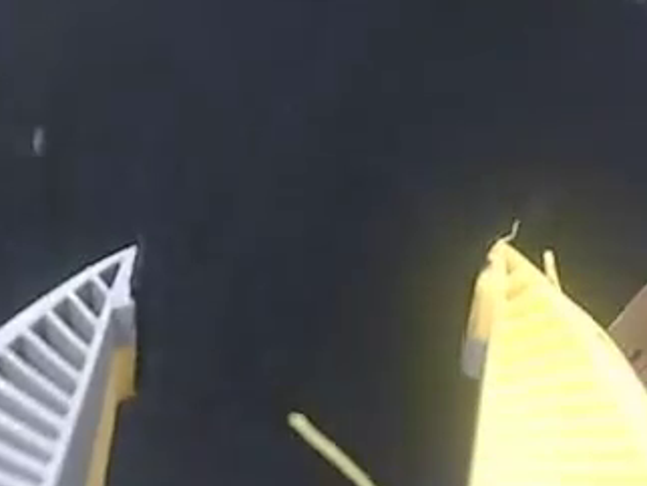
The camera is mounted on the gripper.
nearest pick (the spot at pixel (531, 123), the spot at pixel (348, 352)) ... spot at pixel (348, 352)
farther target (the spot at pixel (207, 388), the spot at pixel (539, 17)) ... spot at pixel (539, 17)
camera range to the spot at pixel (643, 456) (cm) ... 10
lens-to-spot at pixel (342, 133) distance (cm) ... 33
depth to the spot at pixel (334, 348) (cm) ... 28
